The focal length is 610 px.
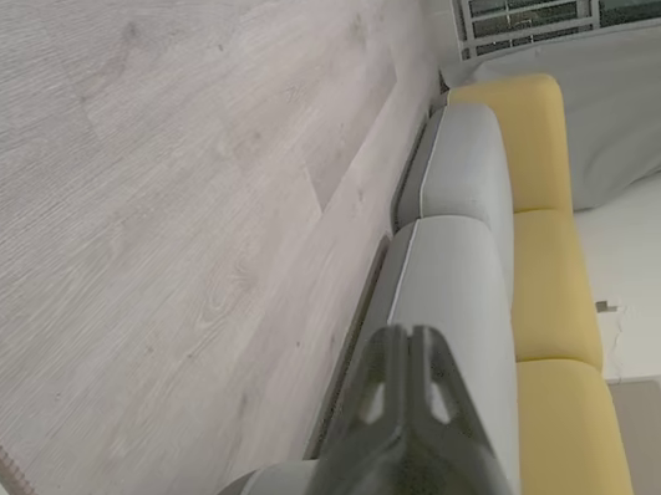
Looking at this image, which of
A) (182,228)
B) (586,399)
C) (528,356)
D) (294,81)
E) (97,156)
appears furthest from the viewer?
(528,356)

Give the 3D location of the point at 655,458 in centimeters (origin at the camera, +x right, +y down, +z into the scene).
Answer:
(106.2, 69.7, 184.2)

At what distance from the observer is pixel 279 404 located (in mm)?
1104

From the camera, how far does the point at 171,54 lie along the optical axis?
0.936 meters

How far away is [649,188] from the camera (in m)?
3.418

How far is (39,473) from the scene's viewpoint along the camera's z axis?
621 mm

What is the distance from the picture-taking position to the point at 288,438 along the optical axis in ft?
3.637

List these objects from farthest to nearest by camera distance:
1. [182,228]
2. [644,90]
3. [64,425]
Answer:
1. [644,90]
2. [182,228]
3. [64,425]

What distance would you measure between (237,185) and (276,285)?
208mm

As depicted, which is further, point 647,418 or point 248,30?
point 647,418

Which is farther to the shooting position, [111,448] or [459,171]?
[459,171]

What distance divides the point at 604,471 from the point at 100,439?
1.371 meters

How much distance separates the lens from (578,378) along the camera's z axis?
187.4cm

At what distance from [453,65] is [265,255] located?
2.713 metres

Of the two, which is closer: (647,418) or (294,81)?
(294,81)

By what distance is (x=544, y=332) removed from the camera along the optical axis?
206.4 cm

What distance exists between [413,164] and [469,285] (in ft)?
2.816

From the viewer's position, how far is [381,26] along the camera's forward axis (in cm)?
223.2

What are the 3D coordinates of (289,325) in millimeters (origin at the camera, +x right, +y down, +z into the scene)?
(-78, 149, 1182)

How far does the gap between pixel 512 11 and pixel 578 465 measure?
9.285 ft

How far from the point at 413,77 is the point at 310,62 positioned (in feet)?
4.201

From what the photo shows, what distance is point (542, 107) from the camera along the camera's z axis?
8.931ft

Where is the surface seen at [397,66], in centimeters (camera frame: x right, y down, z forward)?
(26.3, -71.1, 239.6)
